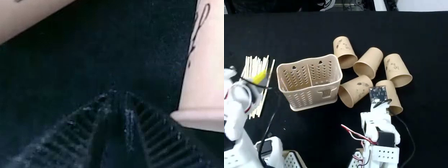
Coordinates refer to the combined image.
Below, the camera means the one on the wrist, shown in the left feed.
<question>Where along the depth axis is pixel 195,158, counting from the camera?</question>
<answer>93 mm</answer>
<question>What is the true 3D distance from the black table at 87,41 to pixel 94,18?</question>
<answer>11 mm</answer>
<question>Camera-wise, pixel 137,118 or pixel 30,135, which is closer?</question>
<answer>Pixel 137,118</answer>
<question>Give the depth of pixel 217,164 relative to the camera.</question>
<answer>90 mm</answer>
